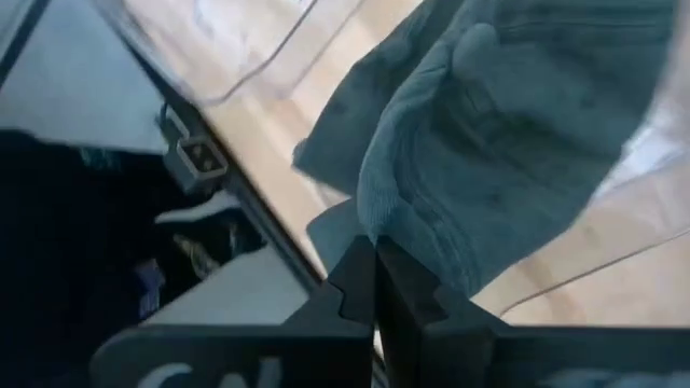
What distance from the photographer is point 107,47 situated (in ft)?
4.77

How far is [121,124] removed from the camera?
1525 mm

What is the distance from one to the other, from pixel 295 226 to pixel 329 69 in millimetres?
167

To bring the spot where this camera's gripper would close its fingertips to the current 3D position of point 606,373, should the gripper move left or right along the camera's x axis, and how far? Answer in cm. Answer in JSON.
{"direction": "right", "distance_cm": 1.6}

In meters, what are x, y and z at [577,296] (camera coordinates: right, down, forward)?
(0.202, 0.091, 0.297)

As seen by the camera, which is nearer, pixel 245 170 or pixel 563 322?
pixel 563 322

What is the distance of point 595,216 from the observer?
280 mm

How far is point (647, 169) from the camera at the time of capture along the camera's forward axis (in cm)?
26.2

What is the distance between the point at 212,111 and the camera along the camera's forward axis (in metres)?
0.38

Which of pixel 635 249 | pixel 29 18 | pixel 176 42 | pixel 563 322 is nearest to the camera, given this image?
pixel 635 249

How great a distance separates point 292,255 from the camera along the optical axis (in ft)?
1.25

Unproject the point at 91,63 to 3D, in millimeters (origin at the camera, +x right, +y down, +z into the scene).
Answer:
(-1098, -561, 1500)

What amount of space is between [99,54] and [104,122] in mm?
289

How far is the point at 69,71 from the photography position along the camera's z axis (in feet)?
5.09

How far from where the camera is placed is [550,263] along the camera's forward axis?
299 mm

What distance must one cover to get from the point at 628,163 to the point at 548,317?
0.479 ft

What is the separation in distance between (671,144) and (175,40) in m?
0.46

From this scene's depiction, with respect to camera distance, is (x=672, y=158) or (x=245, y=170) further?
(x=245, y=170)

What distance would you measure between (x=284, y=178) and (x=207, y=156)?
8.1 centimetres

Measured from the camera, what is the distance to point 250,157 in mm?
378

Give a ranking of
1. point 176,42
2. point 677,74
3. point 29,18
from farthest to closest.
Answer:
point 29,18, point 176,42, point 677,74

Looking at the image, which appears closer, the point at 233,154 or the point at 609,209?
the point at 609,209

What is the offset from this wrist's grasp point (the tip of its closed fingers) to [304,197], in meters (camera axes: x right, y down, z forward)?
(-0.052, -0.012, 0.260)

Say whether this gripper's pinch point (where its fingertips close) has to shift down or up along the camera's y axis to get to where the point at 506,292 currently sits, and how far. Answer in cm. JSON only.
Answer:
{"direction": "down", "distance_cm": 7.4}

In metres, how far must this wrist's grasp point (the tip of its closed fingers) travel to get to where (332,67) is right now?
0.26

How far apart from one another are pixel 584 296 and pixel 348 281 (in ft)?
1.03

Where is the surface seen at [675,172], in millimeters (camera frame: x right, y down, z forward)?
(248, -14, 257)
